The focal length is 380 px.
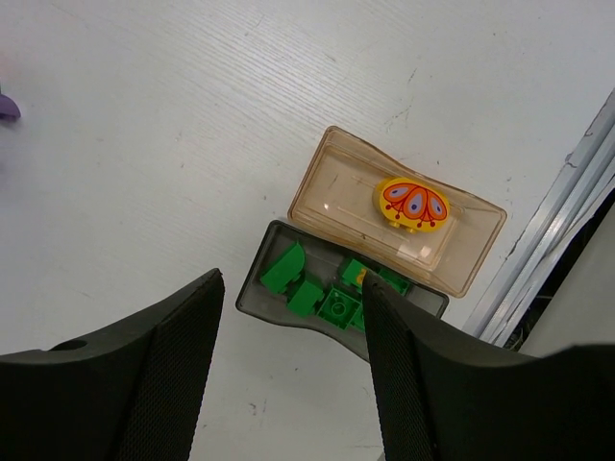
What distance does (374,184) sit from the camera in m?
0.356

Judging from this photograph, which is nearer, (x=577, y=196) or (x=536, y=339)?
(x=577, y=196)

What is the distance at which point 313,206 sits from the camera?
1.173 feet

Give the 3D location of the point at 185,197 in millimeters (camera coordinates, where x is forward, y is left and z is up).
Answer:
(353, 114, 36)

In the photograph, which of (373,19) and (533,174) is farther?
(533,174)

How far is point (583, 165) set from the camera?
1.202 feet

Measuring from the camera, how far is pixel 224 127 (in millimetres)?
344

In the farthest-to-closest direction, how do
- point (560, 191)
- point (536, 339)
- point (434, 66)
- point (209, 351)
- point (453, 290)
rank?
point (536, 339)
point (560, 191)
point (434, 66)
point (453, 290)
point (209, 351)

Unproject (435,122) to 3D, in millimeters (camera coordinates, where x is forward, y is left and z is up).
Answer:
(349, -119, 106)

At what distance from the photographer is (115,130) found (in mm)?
342

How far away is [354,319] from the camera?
35.5 centimetres

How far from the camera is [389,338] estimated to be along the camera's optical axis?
0.331 ft

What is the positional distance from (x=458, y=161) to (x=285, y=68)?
0.182m

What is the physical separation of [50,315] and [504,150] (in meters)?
0.469

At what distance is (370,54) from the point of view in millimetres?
338

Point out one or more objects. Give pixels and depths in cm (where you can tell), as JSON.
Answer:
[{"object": "metal rail", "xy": [567, 203], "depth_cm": 37.7}, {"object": "yellow patterned lego", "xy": [411, 205], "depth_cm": 32.5}, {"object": "tan-amber container", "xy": [332, 192], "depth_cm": 35.6}, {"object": "dark-clear container", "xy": [251, 300]}]

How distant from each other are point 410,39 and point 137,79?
24.8cm

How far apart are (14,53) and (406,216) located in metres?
0.374
